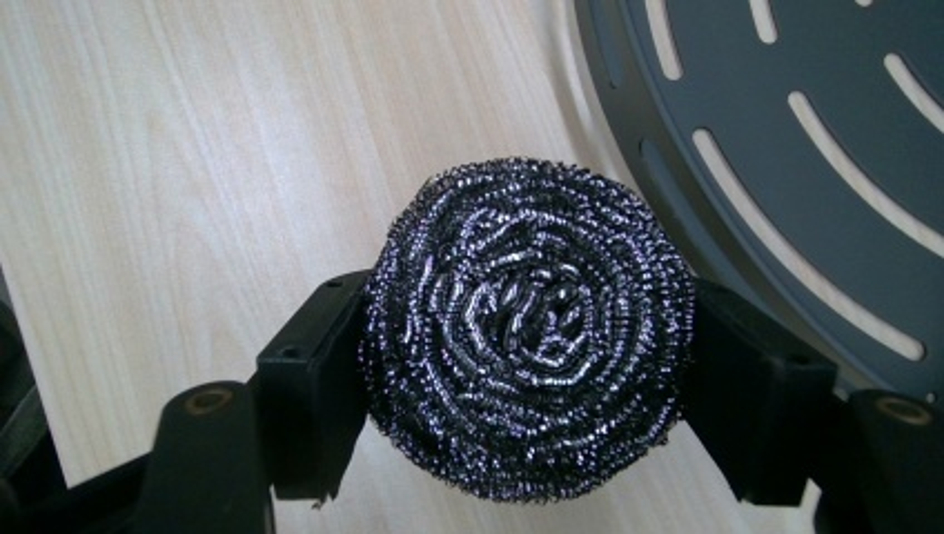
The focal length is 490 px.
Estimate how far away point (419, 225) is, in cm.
8.3
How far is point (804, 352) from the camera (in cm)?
6.8
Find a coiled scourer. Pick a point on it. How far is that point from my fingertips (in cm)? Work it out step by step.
Where the fingertips would meet: at (509, 294), depth ≈ 11.2 cm
Coiled scourer: at (528, 294), depth ≈ 7.9 cm
Forward = object depth − fingertip depth = 7.9 − 11.2 = -3.3 cm
Right of the fingertips ≈ 0.0 cm
Down from the fingertips ≈ -0.2 cm
Total distance = √(forward² + right² + down²) = √((-3.3)² + 0.0² + (-0.2)²) = 3.3 cm
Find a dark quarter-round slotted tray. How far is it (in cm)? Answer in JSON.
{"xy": [771, 99], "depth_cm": 18.5}
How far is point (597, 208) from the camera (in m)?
0.080
